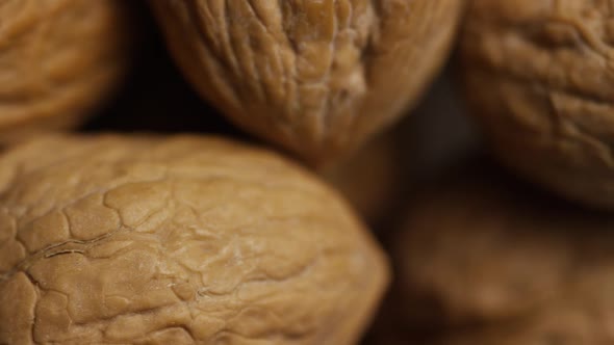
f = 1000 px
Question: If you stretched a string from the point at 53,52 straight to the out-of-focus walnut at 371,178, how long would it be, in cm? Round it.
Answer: 4 cm

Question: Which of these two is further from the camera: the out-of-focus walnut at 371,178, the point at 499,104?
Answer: the out-of-focus walnut at 371,178

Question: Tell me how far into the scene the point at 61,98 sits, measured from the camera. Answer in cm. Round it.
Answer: 10 cm

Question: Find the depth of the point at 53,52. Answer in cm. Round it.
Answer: 10 cm

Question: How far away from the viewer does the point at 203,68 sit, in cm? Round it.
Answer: 10 cm

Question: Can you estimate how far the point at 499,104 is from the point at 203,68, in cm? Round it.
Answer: 3 cm

